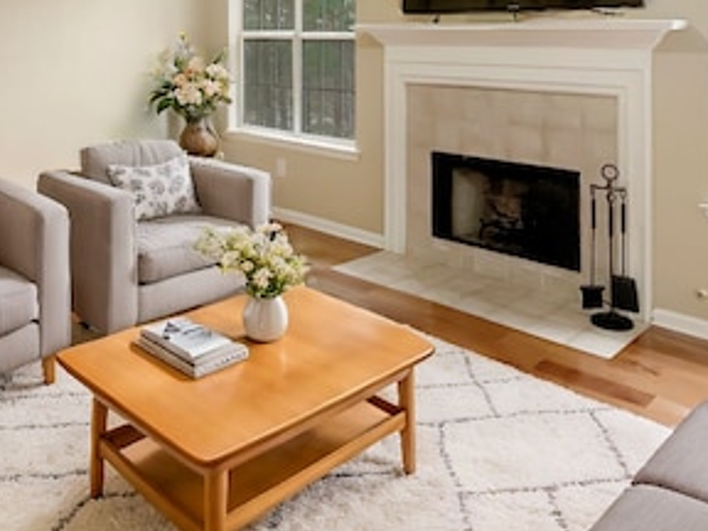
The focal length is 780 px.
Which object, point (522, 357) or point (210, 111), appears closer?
point (522, 357)

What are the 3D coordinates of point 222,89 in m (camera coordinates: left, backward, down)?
(0.95, -5.48, -1.28)

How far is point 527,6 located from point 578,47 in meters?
0.34

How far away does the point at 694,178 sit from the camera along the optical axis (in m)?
3.65

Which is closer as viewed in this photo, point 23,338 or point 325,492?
point 325,492

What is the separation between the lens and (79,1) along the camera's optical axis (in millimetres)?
5115

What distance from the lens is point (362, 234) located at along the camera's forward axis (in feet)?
17.2

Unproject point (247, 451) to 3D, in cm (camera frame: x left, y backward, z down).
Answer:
(27, -203, 45)

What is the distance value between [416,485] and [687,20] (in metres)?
2.39

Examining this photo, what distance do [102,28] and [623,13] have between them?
351cm

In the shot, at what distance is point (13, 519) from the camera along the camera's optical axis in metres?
2.37

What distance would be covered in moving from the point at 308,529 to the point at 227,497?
0.34 m

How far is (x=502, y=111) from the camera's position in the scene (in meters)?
4.25

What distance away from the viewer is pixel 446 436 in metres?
2.87

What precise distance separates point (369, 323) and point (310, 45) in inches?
128

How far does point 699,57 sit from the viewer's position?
3499 millimetres

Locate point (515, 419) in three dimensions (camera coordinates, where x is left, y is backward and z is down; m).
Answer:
(-0.58, -2.99, 0.54)

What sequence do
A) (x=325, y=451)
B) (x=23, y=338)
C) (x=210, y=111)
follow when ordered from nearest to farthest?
(x=325, y=451) < (x=23, y=338) < (x=210, y=111)

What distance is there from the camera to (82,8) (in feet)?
16.9

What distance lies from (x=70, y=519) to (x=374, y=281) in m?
2.42

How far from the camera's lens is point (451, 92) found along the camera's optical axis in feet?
14.6

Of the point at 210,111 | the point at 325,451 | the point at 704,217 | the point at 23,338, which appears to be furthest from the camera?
the point at 210,111

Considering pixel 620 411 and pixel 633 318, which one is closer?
pixel 620 411
